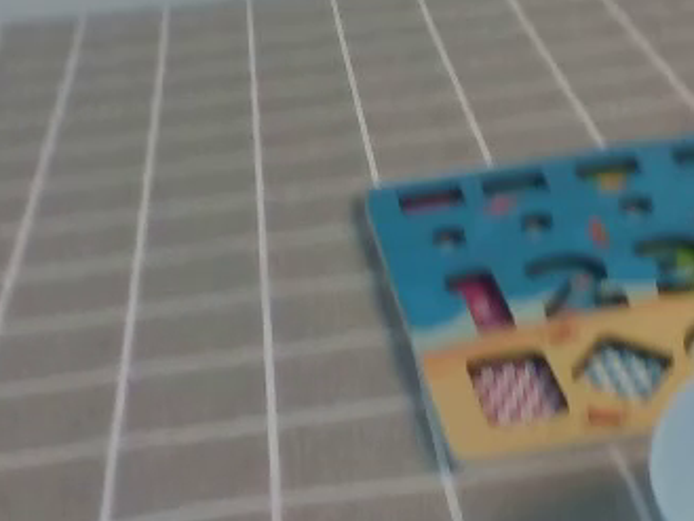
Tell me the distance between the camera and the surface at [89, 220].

55.9 cm

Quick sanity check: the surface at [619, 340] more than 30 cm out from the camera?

yes

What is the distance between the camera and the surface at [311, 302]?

47.3 cm

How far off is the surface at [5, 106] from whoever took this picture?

69.7 cm

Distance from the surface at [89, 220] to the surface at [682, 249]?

25.2 cm

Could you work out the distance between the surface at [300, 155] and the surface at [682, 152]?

17.2 cm

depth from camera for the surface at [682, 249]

46.5 cm

